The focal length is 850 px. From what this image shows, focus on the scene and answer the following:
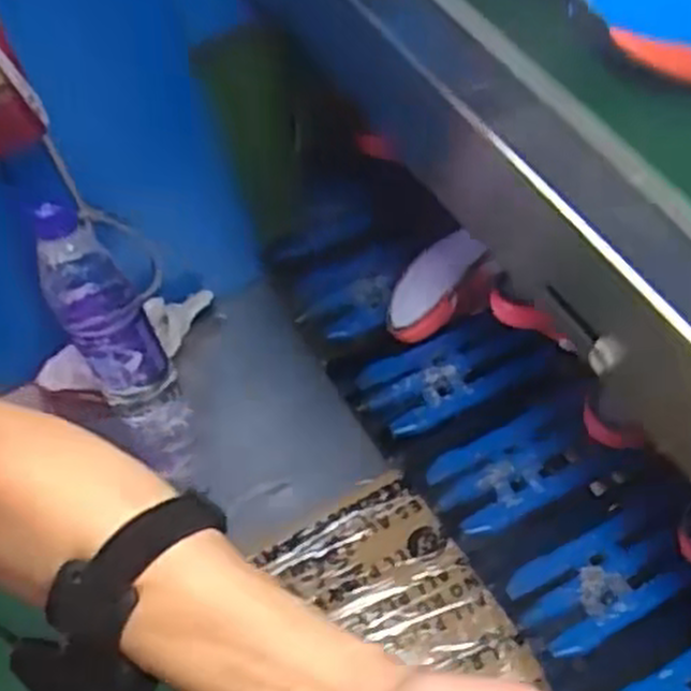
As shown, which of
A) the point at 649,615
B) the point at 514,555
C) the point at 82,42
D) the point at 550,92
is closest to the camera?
the point at 550,92

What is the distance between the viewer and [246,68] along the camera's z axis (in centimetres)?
79.7

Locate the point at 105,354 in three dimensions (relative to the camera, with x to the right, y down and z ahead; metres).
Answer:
(-0.185, 0.014, 0.748)

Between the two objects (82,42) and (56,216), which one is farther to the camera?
(82,42)

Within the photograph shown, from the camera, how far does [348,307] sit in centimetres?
93.5

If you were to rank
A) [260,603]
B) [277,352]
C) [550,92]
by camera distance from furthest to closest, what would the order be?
[277,352]
[550,92]
[260,603]

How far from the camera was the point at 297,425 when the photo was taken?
0.86m

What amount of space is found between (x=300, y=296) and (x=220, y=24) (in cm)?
27.9

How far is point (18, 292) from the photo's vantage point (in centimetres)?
80.9

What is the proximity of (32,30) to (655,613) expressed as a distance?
0.71m

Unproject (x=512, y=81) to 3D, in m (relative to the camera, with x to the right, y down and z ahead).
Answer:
(0.088, -0.131, 0.457)

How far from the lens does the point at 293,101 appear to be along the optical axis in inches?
32.39

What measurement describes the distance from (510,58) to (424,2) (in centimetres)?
8.1

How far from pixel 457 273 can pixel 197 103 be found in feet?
0.90

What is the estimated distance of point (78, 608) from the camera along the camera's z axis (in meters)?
0.37

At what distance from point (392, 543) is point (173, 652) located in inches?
14.64

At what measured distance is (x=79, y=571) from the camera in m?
0.37

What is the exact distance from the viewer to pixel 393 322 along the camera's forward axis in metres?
0.90

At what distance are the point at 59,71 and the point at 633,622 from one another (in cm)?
69.1

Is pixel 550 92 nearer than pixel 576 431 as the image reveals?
Yes

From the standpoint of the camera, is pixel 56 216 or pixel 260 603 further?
pixel 56 216

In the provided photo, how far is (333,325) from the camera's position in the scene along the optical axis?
92.8 cm

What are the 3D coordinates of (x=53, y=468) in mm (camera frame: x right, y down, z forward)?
(-119, 55, 384)
